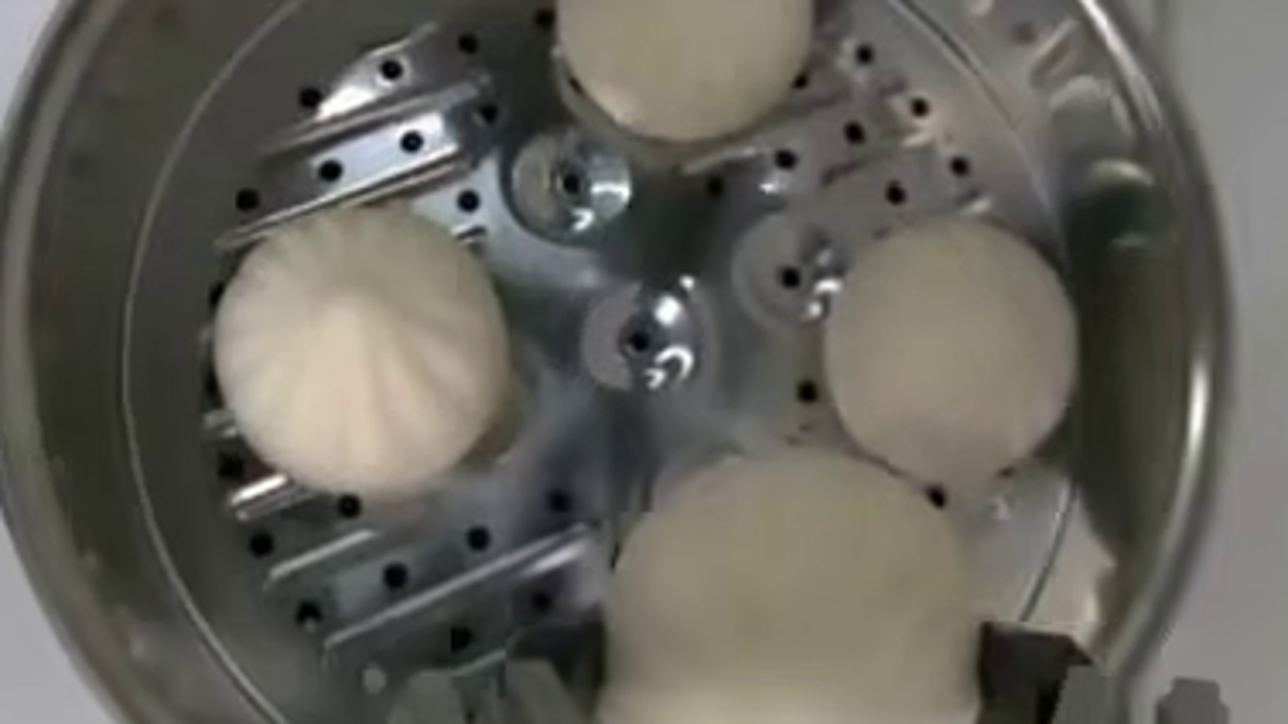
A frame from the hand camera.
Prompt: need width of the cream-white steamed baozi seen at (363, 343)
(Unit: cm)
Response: 7.2 cm

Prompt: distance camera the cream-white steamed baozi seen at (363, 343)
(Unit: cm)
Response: 27.5 cm

